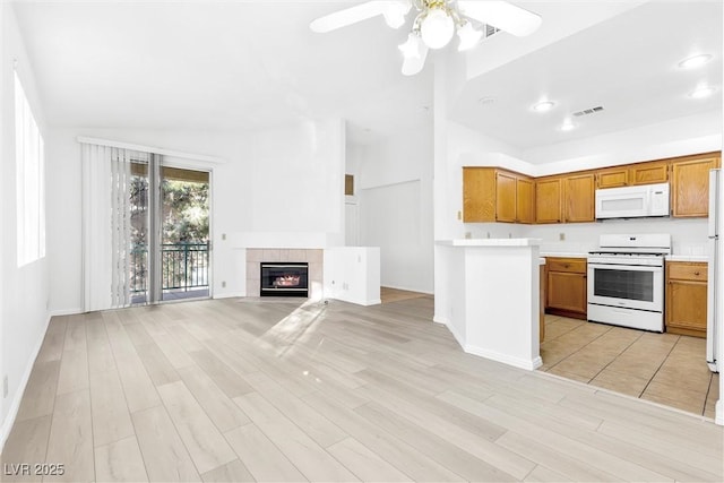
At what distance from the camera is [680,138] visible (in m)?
4.13

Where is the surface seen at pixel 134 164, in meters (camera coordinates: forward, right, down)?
(5.10, -3.50, -1.18)

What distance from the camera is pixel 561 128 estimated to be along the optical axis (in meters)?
4.56

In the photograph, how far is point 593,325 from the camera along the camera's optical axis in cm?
407

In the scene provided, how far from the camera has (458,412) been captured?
6.43 feet

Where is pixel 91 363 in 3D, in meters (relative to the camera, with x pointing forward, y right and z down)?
(2.78, -2.27, 1.02)

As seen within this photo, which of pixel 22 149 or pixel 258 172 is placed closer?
pixel 22 149

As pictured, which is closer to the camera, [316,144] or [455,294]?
[455,294]

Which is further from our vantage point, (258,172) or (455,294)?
(258,172)

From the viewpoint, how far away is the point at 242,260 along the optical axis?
596 cm

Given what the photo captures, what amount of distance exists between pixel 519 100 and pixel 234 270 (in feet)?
16.7

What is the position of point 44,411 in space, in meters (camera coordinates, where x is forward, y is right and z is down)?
(2.00, -1.91, 1.02)

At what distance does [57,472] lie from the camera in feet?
4.84

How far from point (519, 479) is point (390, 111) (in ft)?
16.8

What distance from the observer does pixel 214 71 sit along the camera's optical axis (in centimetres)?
362

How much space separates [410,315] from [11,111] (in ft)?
13.8

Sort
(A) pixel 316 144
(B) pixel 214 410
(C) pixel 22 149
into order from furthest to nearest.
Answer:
(A) pixel 316 144 > (C) pixel 22 149 > (B) pixel 214 410

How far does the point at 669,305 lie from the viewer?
3.71 metres

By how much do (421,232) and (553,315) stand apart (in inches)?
110

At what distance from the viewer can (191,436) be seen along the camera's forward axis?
1.74m

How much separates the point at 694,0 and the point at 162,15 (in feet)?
12.2

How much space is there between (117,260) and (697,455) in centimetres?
616

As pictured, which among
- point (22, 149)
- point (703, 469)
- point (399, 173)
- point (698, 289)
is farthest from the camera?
point (399, 173)
